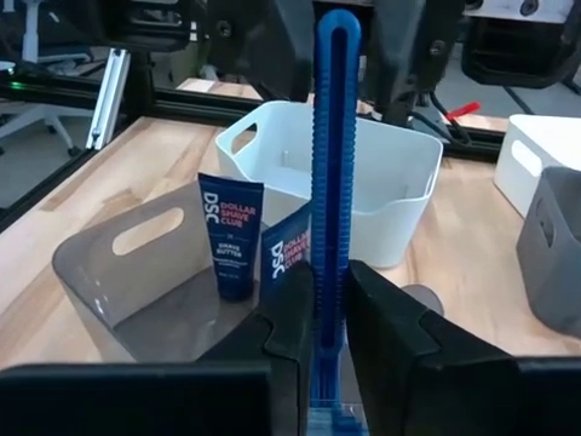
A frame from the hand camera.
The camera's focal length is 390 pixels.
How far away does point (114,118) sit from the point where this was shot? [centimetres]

51.3 cm

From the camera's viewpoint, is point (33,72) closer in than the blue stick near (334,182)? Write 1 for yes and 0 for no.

0

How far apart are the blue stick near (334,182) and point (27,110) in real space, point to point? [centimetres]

288.6 cm

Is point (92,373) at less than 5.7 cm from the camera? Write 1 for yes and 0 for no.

1

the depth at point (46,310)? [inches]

11.5 in

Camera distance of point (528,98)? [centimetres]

326.7 cm

